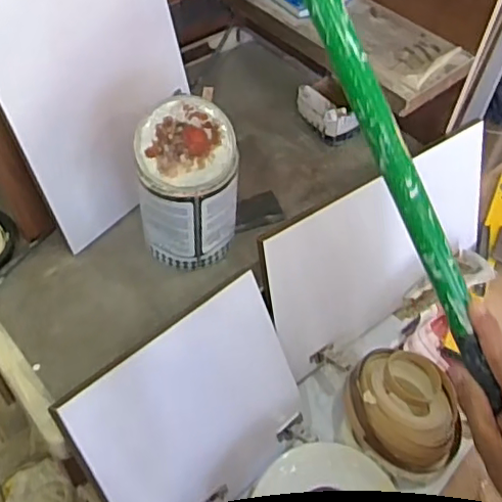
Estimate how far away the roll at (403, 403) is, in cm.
105.4
